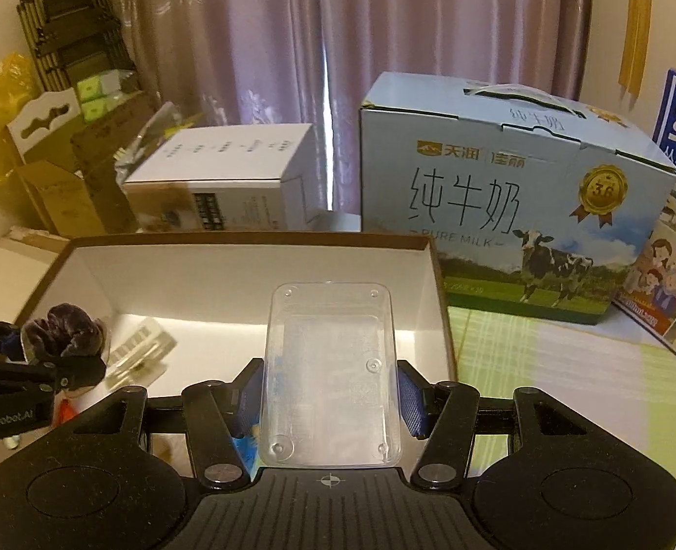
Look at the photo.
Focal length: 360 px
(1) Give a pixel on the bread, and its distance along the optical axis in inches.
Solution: I can't spot any bread.
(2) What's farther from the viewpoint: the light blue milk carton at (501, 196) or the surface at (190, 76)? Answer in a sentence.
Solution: In terms of distance to the camera, between the light blue milk carton at (501, 196) and the surface at (190, 76) the larger belongs to the surface at (190, 76).
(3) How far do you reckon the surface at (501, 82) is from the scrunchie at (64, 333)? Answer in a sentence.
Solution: In the real scene, the surface at (501, 82) and the scrunchie at (64, 333) are separated by 47.9 inches, point to point.
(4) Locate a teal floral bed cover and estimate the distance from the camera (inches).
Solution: I don't see the teal floral bed cover anywhere in the frame.
